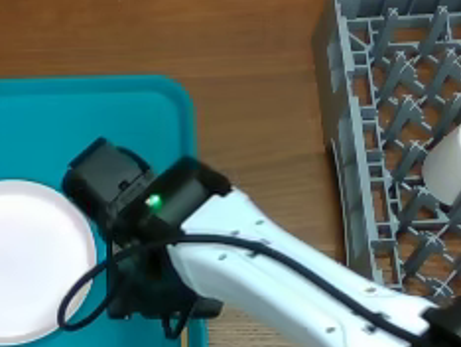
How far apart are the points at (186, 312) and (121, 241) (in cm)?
18.4
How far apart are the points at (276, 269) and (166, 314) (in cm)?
25.2
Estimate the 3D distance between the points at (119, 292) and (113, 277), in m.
0.015
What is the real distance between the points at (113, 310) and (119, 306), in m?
0.006
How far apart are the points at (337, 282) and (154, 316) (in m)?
0.288
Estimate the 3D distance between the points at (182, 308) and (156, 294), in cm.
4.6
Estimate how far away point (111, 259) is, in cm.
79.7
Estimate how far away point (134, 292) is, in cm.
78.9
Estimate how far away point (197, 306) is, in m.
0.787
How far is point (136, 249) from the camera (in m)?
0.620
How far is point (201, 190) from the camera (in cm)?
61.2
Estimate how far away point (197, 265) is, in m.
0.586
